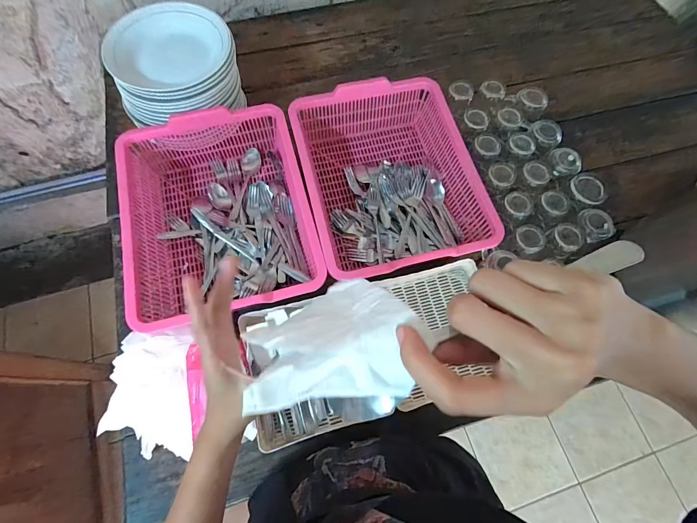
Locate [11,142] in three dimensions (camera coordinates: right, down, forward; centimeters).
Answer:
(-107.1, -37.9, 111.8)

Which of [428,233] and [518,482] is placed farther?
[518,482]

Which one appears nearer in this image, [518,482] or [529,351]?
[529,351]

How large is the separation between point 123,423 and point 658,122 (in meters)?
1.228

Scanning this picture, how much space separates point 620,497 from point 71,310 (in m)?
2.046

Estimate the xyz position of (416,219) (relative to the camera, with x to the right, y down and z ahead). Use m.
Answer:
(0.132, -0.082, 0.689)

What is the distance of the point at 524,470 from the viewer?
1.181m

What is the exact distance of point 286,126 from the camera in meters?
0.666

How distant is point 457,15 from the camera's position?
3.183 ft

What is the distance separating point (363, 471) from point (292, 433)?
0.692 ft

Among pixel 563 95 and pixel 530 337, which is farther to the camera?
pixel 563 95

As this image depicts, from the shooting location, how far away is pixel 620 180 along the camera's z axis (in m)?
0.791

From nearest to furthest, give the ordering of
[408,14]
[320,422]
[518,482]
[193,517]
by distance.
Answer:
[193,517], [320,422], [408,14], [518,482]

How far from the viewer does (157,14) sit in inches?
25.14

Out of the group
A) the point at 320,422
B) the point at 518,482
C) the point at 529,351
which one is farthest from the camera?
the point at 518,482

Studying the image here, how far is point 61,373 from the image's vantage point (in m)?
0.953

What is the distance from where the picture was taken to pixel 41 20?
2.806 feet

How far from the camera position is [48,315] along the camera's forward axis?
1328 mm

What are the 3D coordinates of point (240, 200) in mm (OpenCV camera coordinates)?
(-218, -122, 706)

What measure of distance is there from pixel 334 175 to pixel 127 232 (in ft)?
1.307

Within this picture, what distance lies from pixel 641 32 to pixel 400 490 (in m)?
1.216

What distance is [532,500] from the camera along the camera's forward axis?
1.149 meters

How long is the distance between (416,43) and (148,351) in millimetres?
935
